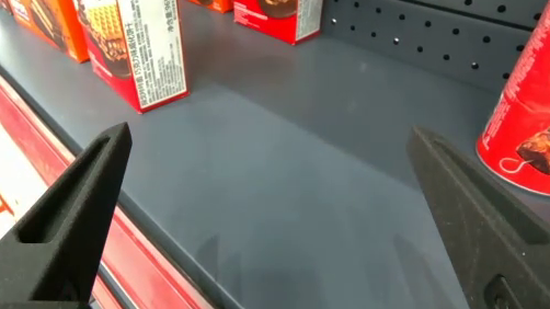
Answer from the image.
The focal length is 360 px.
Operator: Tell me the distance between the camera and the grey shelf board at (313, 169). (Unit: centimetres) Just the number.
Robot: 27.0
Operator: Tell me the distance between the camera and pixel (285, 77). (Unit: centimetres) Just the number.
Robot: 36.3
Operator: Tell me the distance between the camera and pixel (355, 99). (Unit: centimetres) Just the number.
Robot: 33.8
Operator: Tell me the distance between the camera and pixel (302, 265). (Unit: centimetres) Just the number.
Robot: 21.2
